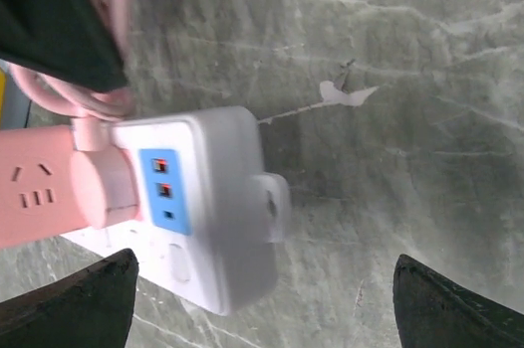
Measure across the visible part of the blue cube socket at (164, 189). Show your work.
Actual size ≈ 3.2 cm
Opposite edges: (157, 149), (173, 231)
Size in pixels = √((173 − 157)² + (231 − 149)²) = 84 px
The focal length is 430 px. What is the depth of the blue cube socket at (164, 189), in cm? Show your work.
Distance = focal length × actual size ÷ size in pixels = 430 × 3.2 ÷ 84 = 16.4 cm
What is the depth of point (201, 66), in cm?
27.7
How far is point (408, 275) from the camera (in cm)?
13.0
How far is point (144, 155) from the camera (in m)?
0.171
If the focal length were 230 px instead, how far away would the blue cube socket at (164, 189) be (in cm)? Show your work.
Distance = focal length × actual size ÷ size in pixels = 230 × 3.2 ÷ 84 = 8.8 cm
